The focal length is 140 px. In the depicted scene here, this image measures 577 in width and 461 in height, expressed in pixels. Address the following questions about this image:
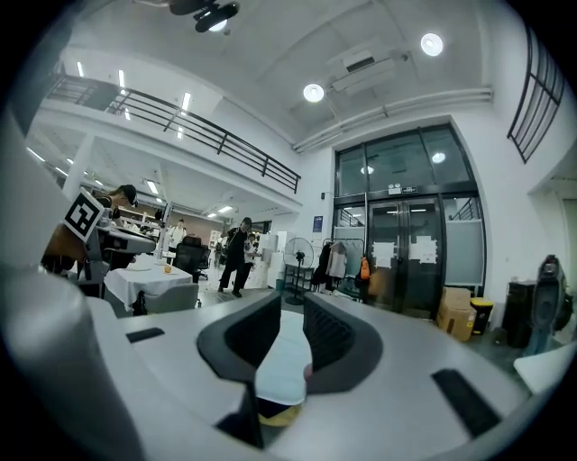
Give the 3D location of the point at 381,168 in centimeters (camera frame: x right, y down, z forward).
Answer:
(228.2, -151.7, 301.5)

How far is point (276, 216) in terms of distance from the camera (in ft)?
16.459

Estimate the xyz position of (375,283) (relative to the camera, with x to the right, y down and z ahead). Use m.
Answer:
(1.787, 1.233, 2.597)

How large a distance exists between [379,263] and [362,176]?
230.5cm

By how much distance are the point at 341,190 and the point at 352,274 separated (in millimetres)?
2329

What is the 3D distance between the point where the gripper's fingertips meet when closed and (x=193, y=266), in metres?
2.445

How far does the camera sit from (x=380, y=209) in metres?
2.857

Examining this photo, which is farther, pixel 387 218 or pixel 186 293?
pixel 387 218

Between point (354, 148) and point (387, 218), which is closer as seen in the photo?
point (387, 218)

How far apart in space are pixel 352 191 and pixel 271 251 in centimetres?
293.1

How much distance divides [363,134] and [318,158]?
1545 millimetres

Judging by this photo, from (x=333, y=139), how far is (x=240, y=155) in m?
2.886

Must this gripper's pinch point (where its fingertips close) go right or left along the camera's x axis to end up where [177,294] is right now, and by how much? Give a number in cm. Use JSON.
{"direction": "left", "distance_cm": 80.2}

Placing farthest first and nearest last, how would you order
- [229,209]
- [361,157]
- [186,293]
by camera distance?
[229,209] → [361,157] → [186,293]

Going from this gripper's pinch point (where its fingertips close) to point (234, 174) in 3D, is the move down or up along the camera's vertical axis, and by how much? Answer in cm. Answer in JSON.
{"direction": "up", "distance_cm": 123.3}

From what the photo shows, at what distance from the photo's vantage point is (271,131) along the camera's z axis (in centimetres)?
382.2

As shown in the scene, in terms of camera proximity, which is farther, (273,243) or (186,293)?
(273,243)

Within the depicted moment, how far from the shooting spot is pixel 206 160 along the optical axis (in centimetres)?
233.3

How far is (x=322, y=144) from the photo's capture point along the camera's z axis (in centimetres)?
409.9

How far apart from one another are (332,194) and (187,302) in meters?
3.725

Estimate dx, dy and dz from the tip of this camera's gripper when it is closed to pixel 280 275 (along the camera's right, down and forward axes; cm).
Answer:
(-34.9, 126.2, 348.1)

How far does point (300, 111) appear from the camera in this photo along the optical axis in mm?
3539

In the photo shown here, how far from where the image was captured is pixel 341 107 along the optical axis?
315.2 centimetres

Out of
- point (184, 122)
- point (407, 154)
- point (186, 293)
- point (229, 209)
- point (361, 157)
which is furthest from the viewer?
point (229, 209)

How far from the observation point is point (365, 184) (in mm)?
3215

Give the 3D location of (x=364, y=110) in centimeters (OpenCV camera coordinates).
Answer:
(198.6, -328.8, 284.9)

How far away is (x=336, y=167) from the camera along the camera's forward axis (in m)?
3.938
